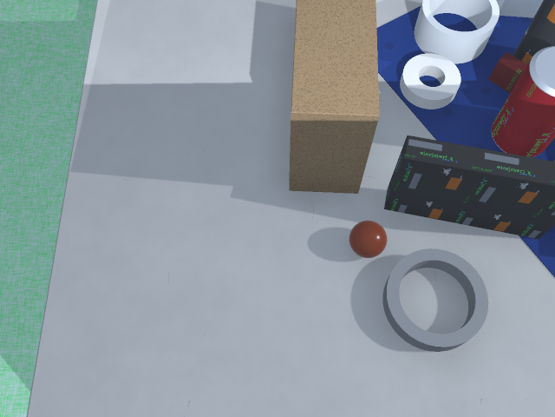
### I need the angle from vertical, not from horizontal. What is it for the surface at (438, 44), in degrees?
0 degrees.

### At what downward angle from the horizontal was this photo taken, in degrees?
65 degrees.

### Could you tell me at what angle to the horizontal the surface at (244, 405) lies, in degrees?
0 degrees.

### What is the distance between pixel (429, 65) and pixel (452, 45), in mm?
35 mm.

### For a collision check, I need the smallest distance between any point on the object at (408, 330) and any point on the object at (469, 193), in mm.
44 mm.

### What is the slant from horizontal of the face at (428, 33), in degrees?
90 degrees.

